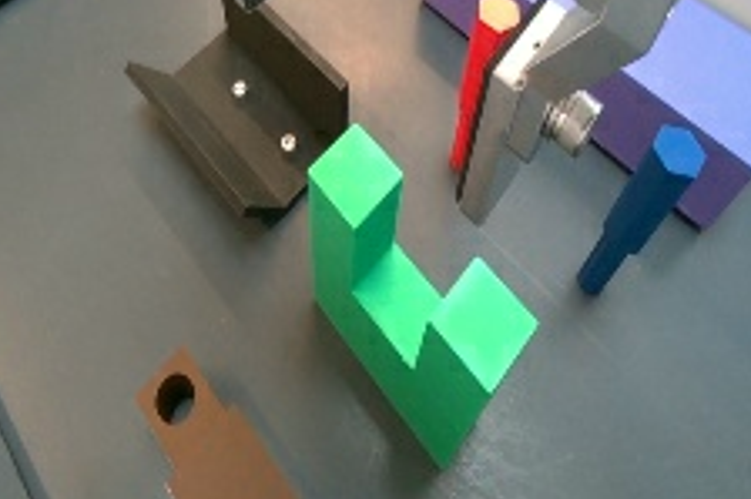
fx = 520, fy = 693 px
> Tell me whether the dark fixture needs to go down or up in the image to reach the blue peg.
down
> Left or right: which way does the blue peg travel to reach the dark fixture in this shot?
left
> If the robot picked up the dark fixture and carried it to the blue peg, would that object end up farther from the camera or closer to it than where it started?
closer
